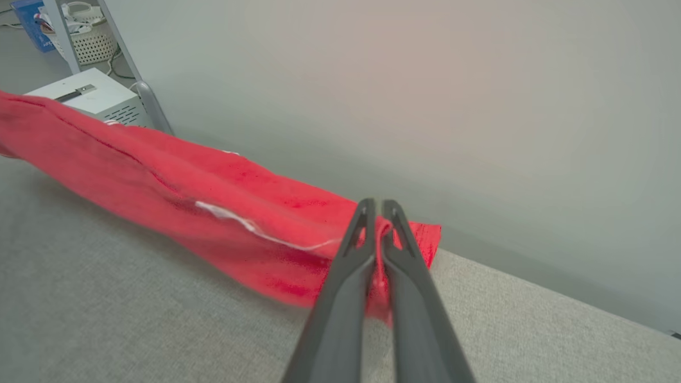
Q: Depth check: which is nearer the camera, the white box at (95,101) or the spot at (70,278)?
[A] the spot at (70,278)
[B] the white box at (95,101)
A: A
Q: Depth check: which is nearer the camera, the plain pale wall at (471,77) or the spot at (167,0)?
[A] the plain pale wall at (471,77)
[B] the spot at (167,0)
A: A
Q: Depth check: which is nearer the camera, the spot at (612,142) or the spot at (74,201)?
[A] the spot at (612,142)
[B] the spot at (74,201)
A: A
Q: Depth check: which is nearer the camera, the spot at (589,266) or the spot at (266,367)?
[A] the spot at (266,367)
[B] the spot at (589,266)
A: A
